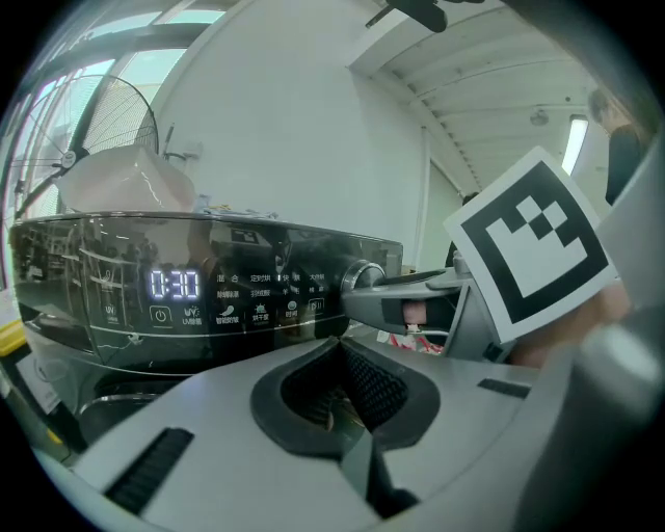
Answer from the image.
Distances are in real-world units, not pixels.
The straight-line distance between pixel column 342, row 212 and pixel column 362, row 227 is 20.4 centimeters.
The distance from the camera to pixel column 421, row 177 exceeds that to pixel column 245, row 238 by 136.7 centimeters.
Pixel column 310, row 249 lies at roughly 14.5 centimeters from the camera.
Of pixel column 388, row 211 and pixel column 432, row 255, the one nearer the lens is pixel column 388, row 211.
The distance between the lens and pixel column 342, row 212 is 102.0 centimeters.
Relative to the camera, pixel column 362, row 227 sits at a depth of 113.7 centimeters.
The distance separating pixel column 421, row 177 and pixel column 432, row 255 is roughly 115.5 centimeters.
